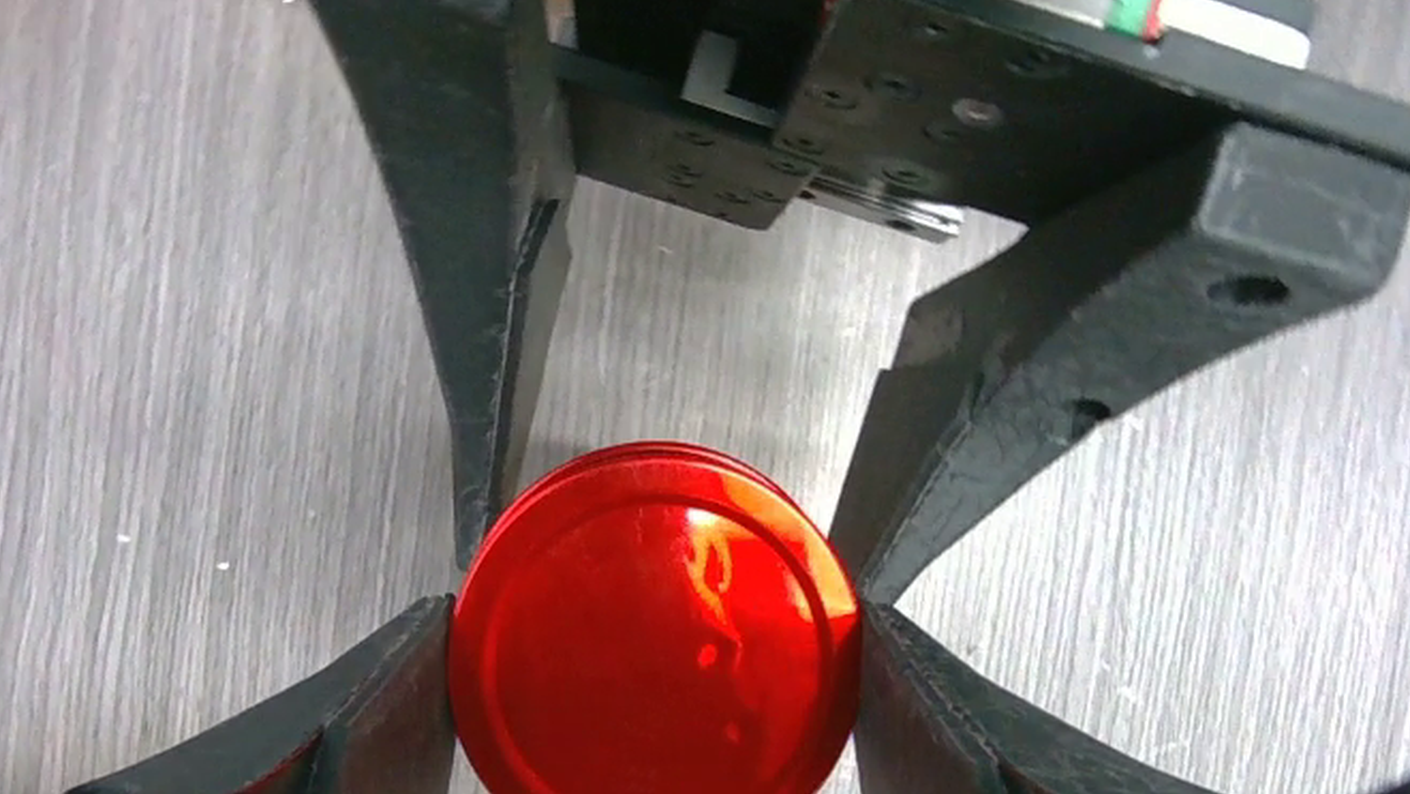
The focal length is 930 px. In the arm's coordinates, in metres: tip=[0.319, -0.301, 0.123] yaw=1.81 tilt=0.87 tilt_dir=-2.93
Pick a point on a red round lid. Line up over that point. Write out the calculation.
Red round lid: pixel (651, 651)
Where the gripper would land: (651, 623)
Error right in the picture: about 0.000 m
Error up in the picture: about -0.003 m
Picture right, in the arm's axes = (cos(yaw), sin(yaw)) = (cos(1.81), sin(1.81)) = (-0.237, 0.972)
Picture up, in the arm's axes = (-sin(yaw), cos(yaw)) = (-0.972, -0.237)
Move = error right * picture right + error up * picture up = 0.000 * (-0.237, 0.972) + (-0.003) * (-0.972, -0.237) = (0.003, 0.001) m
Target = tip + move = (0.319, -0.301) + (0.003, 0.001) = (0.322, -0.300) m
Length of the move = sqrt(0.003^2 + 0.001^2) = 0.003 m
Already lined up (within 0.02 m)? 0.003 < 0.02, so yes
